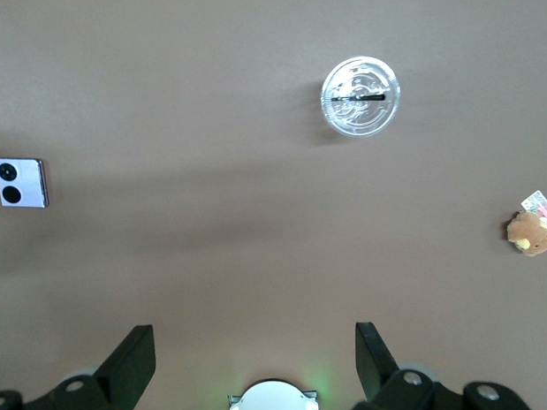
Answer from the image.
**How far away from the viewer does the surface at (282, 54) sit in centimetres?**
54.0 cm

**delta depth the surface at (428, 246) vs the surface at (279, 4) in centimetres?**
10.1 cm

**Estimate the true distance between the surface at (428, 246) and the surface at (360, 371). [centimetres]**
54.1 cm

**How far away does the surface at (360, 371) sit from the point where this was shot in centimetres?**
14.1 cm

**What is the distance between the camera and the surface at (47, 59) in centimetres?**
55.2 cm

**Camera-to-surface at (272, 275) range in centimetres?**
64.5 cm

**How much distance separates the camera from the surface at (125, 183) in centimetres?**
60.4 cm

